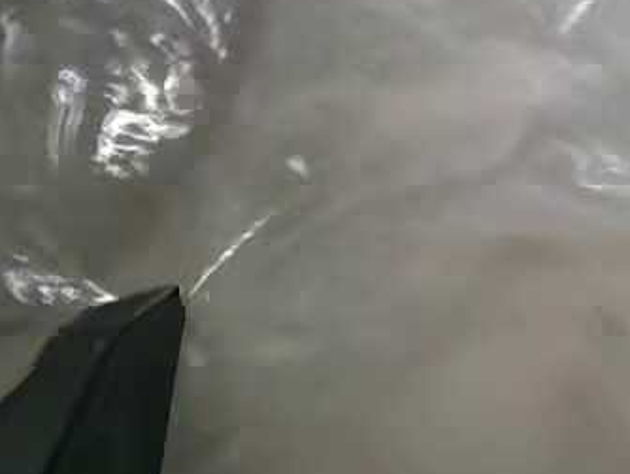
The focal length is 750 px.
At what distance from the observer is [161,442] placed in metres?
0.085

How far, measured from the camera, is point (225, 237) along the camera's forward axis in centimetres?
10.8

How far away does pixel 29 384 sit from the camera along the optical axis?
2.87 inches

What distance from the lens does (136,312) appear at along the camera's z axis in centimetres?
8.5

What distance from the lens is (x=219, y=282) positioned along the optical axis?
10.5cm

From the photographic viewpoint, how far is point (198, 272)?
0.105 m

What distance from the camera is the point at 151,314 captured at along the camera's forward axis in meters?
0.086

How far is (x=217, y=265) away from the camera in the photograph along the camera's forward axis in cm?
10.6

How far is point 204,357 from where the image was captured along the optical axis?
10.2 centimetres
